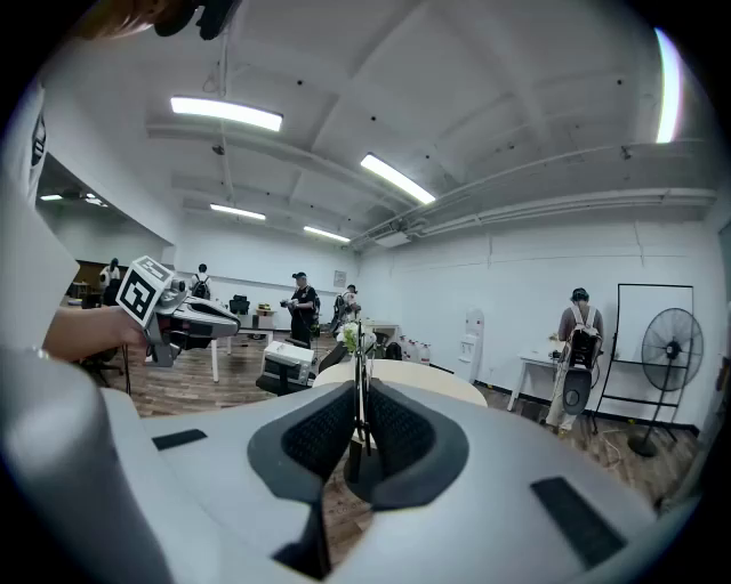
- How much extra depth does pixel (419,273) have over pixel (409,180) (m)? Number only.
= 1.88
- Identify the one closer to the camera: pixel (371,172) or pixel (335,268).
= pixel (371,172)
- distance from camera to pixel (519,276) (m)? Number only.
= 2.13
